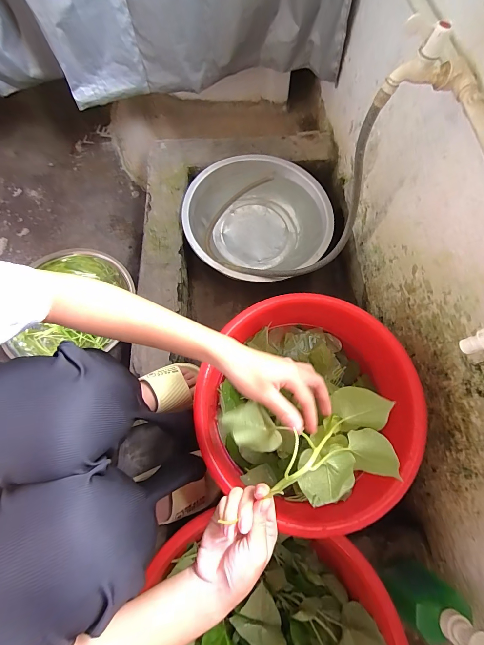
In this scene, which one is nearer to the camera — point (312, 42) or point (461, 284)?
point (461, 284)

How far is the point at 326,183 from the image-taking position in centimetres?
100.7

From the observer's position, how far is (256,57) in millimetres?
929

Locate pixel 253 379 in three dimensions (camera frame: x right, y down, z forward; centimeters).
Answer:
(1.2, 5.8, 30.0)

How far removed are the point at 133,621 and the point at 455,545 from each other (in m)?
0.522

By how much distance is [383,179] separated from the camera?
67.8 centimetres

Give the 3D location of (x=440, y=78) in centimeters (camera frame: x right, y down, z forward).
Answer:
(27.7, -34.0, 41.2)

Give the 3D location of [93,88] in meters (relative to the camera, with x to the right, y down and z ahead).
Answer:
(-0.430, -0.681, 0.858)

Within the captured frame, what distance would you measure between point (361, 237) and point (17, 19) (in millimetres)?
1070

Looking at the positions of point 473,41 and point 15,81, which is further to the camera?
point 15,81

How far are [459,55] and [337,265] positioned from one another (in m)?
0.545

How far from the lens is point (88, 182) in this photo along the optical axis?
1042 mm

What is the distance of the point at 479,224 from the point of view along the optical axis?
424 millimetres

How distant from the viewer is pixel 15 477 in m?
0.261

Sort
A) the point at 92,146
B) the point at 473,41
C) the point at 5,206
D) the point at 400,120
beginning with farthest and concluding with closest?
the point at 92,146 → the point at 5,206 → the point at 400,120 → the point at 473,41

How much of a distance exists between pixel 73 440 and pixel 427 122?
27.76 inches

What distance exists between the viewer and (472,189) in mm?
426

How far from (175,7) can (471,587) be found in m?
1.352

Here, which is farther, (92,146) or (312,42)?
(92,146)

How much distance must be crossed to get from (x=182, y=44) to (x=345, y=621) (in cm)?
133.8

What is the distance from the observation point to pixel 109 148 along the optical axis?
1.081 metres

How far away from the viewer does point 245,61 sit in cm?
92.9

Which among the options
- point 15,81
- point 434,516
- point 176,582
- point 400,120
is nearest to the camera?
point 176,582
